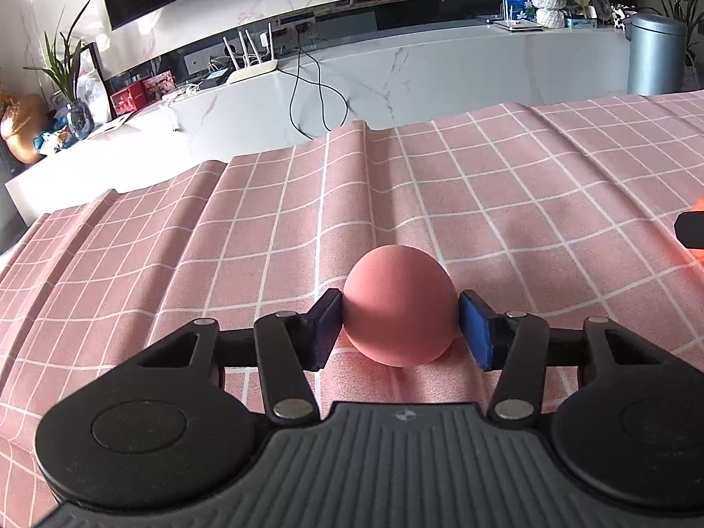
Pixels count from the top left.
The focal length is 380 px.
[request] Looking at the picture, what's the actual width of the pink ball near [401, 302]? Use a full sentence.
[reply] The width across the pink ball near [401, 302] works out to 0.043 m.
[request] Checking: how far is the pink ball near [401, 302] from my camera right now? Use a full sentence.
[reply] The camera's distance to the pink ball near [401, 302] comes out to 0.128 m.
